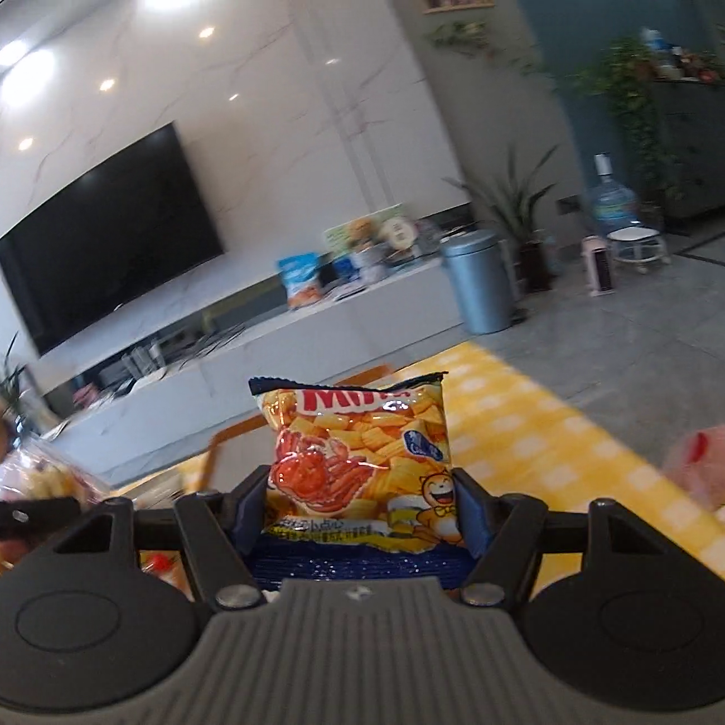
direct distance the grey bin at (478, 282)–the dark television at (107, 235): 1.69 meters
the dark television at (107, 235) distance from viewpoint: 1.64 meters
more remote of the grey bin at (478, 282) and the yellow crab-print chip bag at (361, 458): The grey bin
